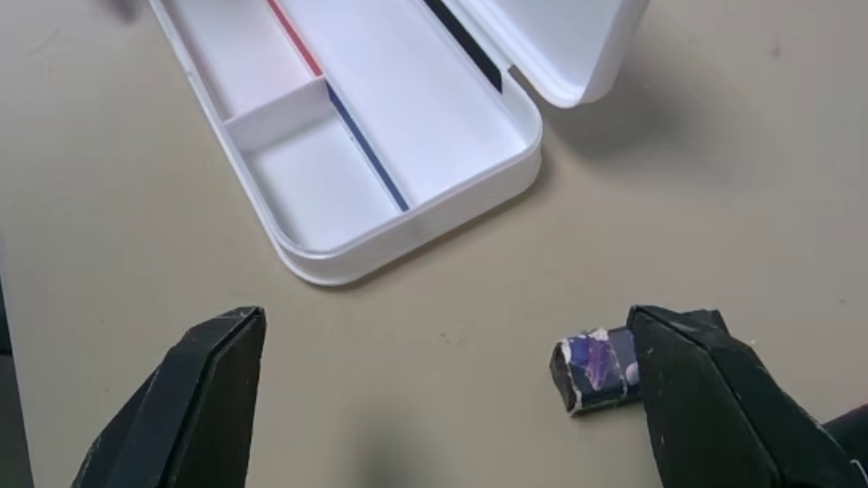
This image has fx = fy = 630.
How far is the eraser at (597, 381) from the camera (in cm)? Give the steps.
Real size ≈ 1.9 cm
Edge pixels: (587, 332), (604, 409)
Size in the image = √((604 - 587)² + (409 - 332)²) = 79 px
Distance = focal length · real size / size in the image = 630 · 1.9 / 79 = 15.2 cm
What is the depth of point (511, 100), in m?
0.19
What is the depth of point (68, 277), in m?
0.19
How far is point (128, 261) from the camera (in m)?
0.19
